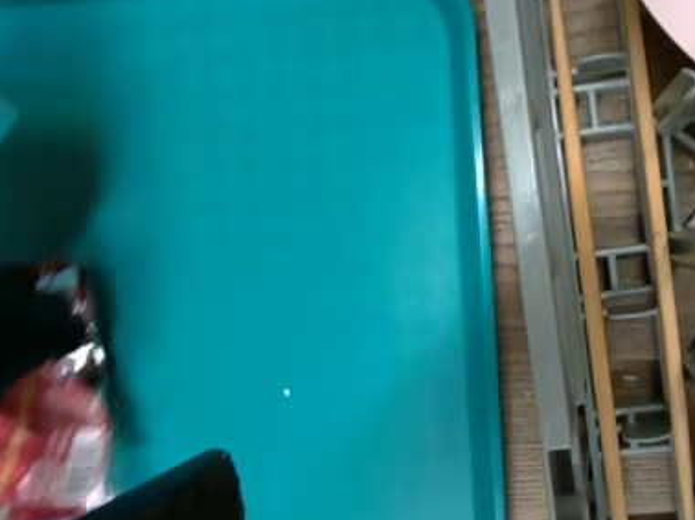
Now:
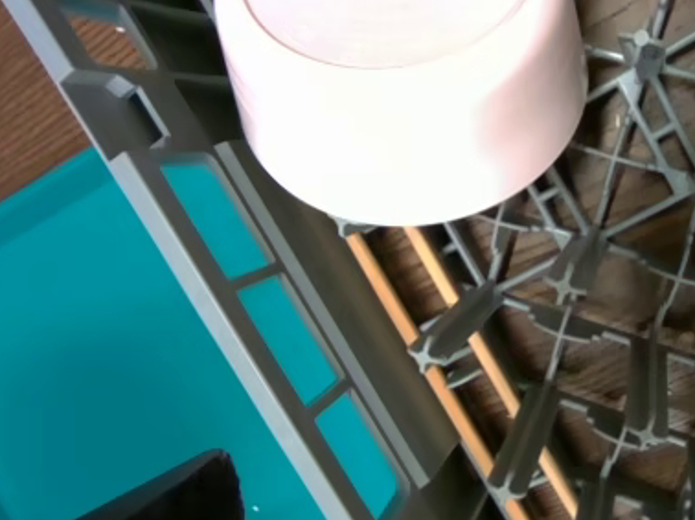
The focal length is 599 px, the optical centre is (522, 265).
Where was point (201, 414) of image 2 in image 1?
[270, 267]
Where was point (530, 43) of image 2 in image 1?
out of view
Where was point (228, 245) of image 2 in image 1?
[399, 99]
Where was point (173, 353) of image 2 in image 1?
[271, 190]
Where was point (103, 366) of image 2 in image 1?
[173, 175]
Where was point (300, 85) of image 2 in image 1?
out of view
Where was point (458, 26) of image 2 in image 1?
out of view
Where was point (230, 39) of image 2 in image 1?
out of view
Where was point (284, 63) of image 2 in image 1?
out of view
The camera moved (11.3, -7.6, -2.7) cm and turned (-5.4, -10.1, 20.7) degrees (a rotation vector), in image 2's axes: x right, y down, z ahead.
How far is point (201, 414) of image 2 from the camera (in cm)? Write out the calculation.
Match in image 1: (270, 267)
Lens distortion: small
With the camera's turn undone = (270, 267) rotated by (5.4, 10.1, -20.7) degrees = (391, 279)
Parallax in x = 391 - 201 = 190 px
Pixels from centre = 391 - 522 = -131 px
Depth = (focal length · move right - pixels from centre · move ahead) / parallax = (599 · 11.3 - (-131) · (-2.7)) / 190 = (6768.7 - 353.7) / 190 = 6415 / 190 = 33.8 cm
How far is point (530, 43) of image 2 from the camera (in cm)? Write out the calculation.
Match in image 1: out of view, so can't triangulate
Depth by eye ≈ 15.6 cm
